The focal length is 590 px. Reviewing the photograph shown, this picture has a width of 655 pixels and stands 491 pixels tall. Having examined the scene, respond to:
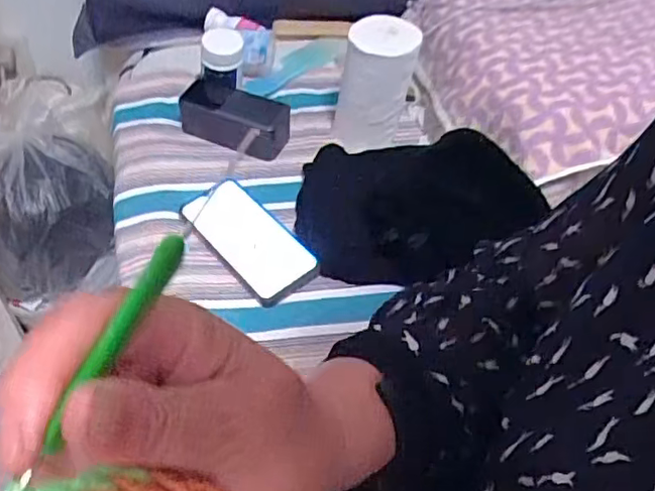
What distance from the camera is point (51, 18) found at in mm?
1157

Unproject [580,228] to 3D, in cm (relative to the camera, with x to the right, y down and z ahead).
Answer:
(11.3, -0.6, 29.1)

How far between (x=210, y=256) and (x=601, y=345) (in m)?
0.459

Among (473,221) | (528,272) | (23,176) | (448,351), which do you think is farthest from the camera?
(23,176)

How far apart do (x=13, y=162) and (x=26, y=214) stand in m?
0.074

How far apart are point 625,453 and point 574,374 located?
47 mm

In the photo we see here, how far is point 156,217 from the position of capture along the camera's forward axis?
64.8cm

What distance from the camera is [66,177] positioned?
0.833m

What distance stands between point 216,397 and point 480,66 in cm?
66.5

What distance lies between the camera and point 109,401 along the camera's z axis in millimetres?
135

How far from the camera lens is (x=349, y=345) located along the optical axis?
0.290 m

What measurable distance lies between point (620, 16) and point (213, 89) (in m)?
0.539

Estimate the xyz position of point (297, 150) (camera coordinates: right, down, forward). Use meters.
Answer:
(-0.042, -0.117, 0.765)

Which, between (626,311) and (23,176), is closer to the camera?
(626,311)

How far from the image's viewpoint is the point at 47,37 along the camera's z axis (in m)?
1.202

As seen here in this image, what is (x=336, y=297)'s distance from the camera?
605 millimetres

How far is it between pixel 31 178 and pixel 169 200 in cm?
26.7

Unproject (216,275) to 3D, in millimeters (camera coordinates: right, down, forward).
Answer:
(-116, 32, 605)

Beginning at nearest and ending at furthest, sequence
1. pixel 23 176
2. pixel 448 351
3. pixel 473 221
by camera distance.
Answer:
pixel 448 351 < pixel 473 221 < pixel 23 176

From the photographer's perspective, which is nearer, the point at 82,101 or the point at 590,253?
the point at 590,253

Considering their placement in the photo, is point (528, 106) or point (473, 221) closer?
point (473, 221)

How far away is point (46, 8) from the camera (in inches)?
44.72

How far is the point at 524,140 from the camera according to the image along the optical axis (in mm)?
658
